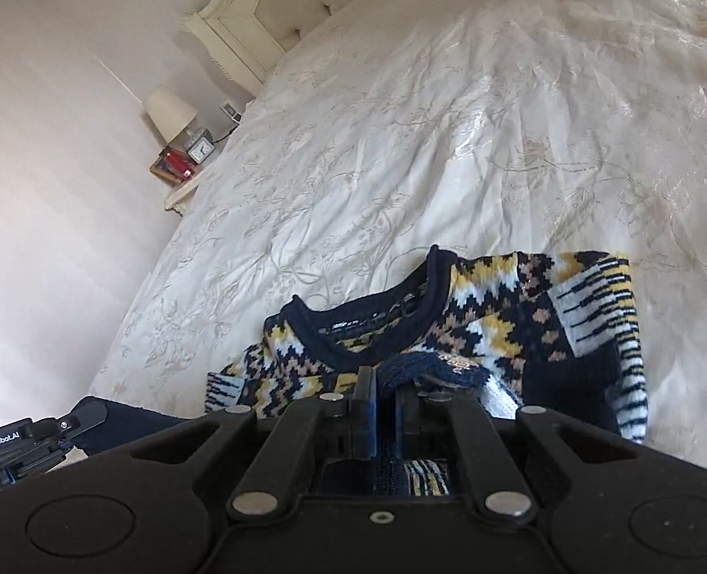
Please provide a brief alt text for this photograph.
Robot gripper handling a patterned sweater

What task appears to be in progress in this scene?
Folding a garment on a bed

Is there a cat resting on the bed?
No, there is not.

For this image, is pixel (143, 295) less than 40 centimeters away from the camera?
no

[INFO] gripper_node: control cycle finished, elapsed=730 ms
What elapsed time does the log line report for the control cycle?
The log line reports an elapsed time of 730 ms.

